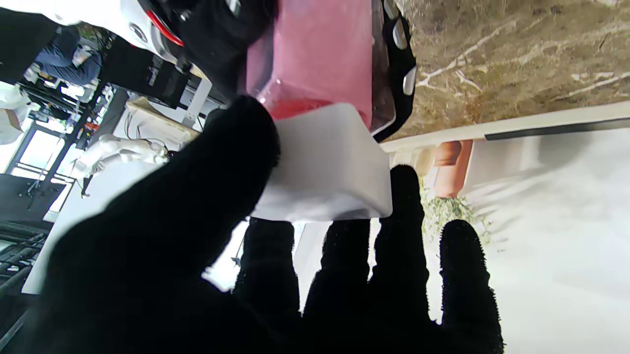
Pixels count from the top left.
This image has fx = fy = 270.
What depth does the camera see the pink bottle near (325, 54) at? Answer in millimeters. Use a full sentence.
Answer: Looking through the camera, the pink bottle near (325, 54) is about 108 millimeters away.
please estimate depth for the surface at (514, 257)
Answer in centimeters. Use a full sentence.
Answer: The estimated depth of the surface at (514, 257) from the camera is 51.8 centimeters.
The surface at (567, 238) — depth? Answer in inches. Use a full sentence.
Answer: The camera sees the surface at (567, 238) at a depth of 18.3 inches.
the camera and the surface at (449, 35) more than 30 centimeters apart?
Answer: Yes
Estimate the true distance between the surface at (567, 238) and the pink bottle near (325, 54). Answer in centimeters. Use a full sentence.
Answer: Going straight from the surface at (567, 238) to the pink bottle near (325, 54) covers 58.2 centimeters.
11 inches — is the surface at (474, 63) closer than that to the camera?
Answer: No
